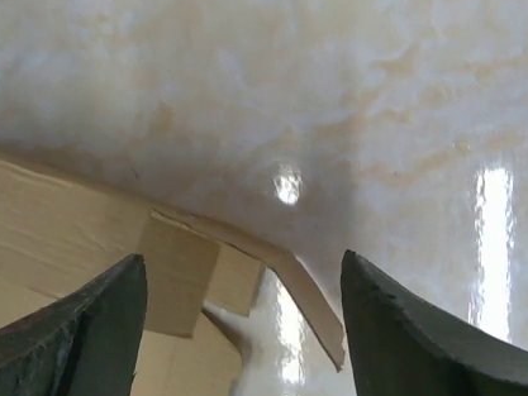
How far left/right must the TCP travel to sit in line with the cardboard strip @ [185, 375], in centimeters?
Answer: About 4.0 centimeters left.
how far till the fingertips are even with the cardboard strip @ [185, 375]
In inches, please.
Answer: Something like 1.2 inches.
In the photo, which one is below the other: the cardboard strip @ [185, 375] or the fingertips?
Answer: The cardboard strip @ [185, 375] appears below the fingertips in the photo.
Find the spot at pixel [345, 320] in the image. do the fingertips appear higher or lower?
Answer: The fingertips are higher in the image.
